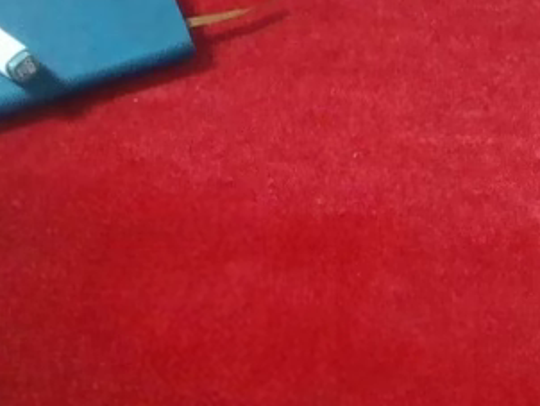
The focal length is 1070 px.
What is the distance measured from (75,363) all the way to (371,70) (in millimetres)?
187

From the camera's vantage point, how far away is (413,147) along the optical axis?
0.465 meters

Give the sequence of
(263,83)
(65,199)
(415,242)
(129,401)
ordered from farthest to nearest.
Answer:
(263,83) → (65,199) → (415,242) → (129,401)

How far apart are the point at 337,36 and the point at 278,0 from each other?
4.0 centimetres

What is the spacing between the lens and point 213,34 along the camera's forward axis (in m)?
0.523

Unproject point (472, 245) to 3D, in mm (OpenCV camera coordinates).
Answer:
(82, 17, 430)

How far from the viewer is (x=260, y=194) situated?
1.504 ft

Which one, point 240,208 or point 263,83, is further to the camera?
point 263,83

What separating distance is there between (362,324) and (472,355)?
0.144 ft

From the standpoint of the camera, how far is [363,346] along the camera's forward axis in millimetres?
409

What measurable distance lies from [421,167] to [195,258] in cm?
10.3

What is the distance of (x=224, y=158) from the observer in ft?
1.552

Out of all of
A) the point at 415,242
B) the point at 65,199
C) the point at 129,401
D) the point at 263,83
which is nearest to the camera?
the point at 129,401

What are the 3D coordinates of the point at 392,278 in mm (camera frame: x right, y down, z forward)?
(48, 30, 425)

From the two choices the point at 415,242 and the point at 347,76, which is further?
the point at 347,76

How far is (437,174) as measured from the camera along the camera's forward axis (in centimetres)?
45.5

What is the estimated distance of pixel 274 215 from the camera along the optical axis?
451mm

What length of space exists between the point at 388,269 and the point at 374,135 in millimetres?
72

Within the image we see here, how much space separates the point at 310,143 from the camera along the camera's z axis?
47.3 cm

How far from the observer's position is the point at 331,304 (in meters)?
0.421

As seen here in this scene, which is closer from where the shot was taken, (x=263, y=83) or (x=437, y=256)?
(x=437, y=256)

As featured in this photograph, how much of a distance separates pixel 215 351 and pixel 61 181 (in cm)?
11.3

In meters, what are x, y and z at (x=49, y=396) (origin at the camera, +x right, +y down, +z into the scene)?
(-0.081, 0.071, 0.413)
